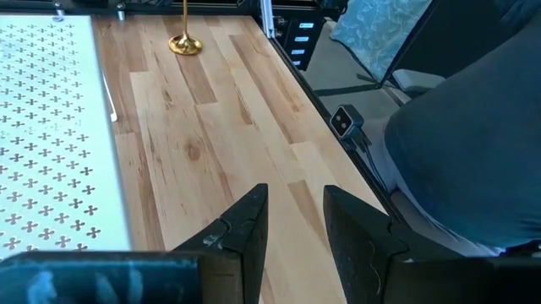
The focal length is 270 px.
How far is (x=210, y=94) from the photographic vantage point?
50.5 cm

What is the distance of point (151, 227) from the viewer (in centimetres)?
33.4

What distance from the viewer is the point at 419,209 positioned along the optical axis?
71.1cm

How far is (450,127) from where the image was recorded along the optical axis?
0.63 meters

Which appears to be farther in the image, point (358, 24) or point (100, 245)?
point (358, 24)

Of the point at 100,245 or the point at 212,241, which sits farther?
the point at 100,245

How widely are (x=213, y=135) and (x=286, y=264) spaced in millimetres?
229

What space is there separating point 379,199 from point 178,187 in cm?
30.8

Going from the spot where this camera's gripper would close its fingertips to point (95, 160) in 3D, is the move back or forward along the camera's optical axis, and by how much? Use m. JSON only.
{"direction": "forward", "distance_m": 0.093}

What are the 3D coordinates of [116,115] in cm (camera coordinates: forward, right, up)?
(42.8, -24.6, 6.2)

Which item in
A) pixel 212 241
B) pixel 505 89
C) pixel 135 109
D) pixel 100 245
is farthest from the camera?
pixel 505 89

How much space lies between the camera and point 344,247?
84 millimetres

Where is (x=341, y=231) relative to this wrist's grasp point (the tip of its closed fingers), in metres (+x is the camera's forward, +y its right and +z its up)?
(-0.024, 0.012, -0.005)

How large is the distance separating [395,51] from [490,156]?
6.292ft

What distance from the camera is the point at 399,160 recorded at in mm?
742

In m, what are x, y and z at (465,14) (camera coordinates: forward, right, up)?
(1.731, 1.233, 0.893)

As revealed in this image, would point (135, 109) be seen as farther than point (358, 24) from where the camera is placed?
No

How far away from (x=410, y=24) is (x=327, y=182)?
2149 mm

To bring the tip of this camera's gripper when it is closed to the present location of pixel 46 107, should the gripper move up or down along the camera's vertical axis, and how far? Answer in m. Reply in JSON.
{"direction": "up", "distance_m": 0.057}

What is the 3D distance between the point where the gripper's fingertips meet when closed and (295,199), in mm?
299

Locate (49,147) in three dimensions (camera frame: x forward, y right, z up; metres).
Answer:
(0.201, -0.165, 0.005)

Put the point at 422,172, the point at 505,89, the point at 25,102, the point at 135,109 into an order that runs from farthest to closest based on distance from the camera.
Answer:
1. the point at 422,172
2. the point at 505,89
3. the point at 135,109
4. the point at 25,102

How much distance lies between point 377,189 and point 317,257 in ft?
0.55

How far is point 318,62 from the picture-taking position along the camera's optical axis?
2.36 metres

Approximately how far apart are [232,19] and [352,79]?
1807 millimetres

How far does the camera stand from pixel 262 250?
0.09 m

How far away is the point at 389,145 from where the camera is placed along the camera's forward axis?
0.77m
